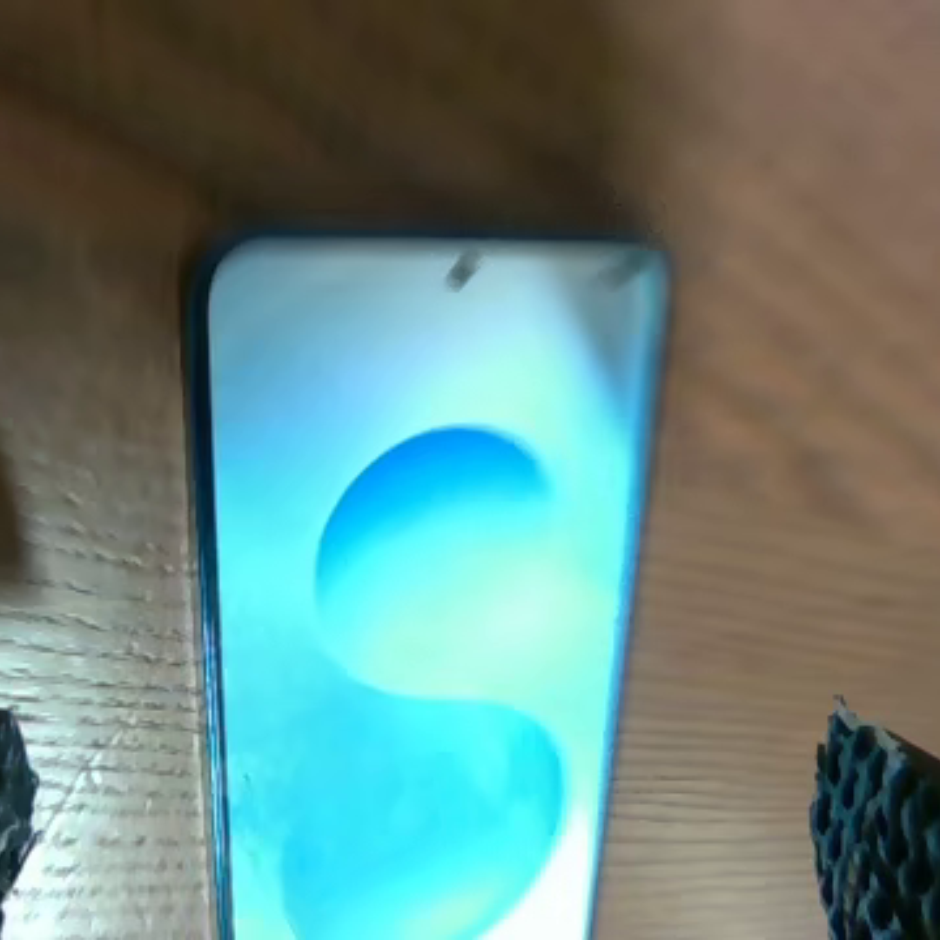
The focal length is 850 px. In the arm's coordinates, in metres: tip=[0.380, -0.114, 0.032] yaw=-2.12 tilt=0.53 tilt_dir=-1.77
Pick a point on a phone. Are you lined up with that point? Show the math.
Phone: at (421, 369)
Spot straight below the gripper: (315, 641)
Gap right in the image ~ 0.015 m
Gap up in the image ~ 0.040 m
Image right, in the arm's axes = (cos(yaw), sin(yaw)) = (cos(-2.12), sin(-2.12)) = (-0.522, -0.853)
Image up, in the arm's axes = (-sin(yaw), cos(yaw)) = (0.853, -0.522)
Move = gap right * image right + gap up * image up = 0.015 * (-0.522, -0.853) + 0.040 * (0.853, -0.522) = (0.026, -0.034) m
Target = tip + move = (0.380, -0.114) + (0.026, -0.034) = (0.406, -0.148) m
Length of the move = sqrt(0.026**2 + (-0.034)**2) = 0.043 m
Lined up (within 0.02 m)? 0.043 >= 0.02, so no
